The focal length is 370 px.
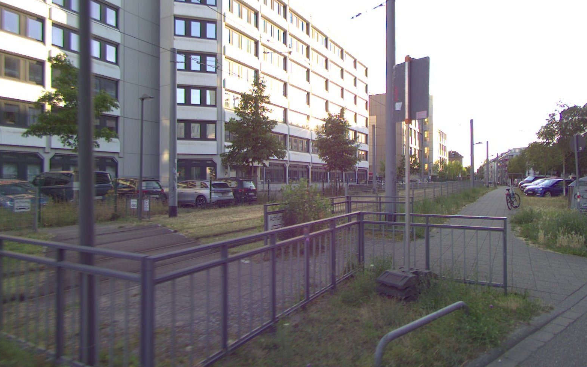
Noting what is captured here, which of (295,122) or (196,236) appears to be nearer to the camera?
(196,236)

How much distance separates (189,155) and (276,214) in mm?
30196

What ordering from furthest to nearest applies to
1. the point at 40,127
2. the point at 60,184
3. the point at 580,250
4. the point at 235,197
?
1. the point at 235,197
2. the point at 40,127
3. the point at 60,184
4. the point at 580,250

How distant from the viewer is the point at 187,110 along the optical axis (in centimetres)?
3518

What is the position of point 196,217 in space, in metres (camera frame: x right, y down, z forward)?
(-3.82, 1.26, 14.92)

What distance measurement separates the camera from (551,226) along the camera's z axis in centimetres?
903

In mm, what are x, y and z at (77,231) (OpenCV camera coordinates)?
(-6195, 1323, 10977)

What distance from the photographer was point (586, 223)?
27.8 feet

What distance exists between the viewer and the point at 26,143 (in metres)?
27.5

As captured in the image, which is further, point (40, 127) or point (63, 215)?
point (40, 127)

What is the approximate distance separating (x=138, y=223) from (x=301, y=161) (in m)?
37.8

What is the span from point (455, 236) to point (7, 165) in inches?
1193

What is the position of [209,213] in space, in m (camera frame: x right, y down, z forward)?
(-3.62, 1.25, 16.26)

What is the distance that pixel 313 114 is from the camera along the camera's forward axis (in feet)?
172

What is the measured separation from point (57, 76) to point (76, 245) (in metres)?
8.86

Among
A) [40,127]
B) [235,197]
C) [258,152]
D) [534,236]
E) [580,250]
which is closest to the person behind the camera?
[580,250]

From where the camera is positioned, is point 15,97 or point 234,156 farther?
point 15,97

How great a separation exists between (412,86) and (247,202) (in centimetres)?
1826

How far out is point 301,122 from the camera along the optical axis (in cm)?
5083

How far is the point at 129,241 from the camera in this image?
906 cm

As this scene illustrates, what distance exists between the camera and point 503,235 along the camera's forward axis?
9309 mm

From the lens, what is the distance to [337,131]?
37.3m

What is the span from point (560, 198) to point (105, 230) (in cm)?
2376
